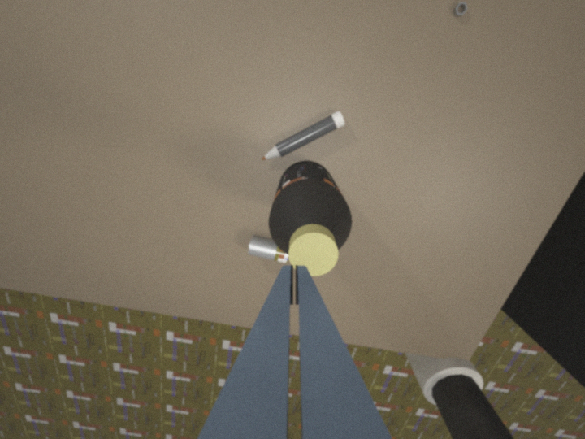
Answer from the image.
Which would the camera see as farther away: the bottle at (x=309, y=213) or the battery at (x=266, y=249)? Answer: The battery
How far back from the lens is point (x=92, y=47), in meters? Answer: About 0.255m
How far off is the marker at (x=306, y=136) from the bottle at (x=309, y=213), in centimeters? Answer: About 12.7cm
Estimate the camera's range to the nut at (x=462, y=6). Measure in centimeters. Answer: About 23.5cm
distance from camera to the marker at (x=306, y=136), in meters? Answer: About 0.267m
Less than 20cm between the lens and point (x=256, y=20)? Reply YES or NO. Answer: NO
